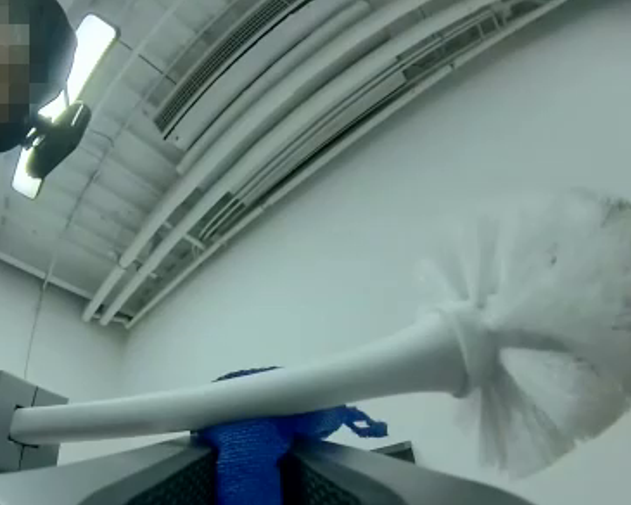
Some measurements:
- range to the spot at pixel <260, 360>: 1.10 m.
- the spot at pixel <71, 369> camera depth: 1.46 m.
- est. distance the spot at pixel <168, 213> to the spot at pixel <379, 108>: 1.43 m.
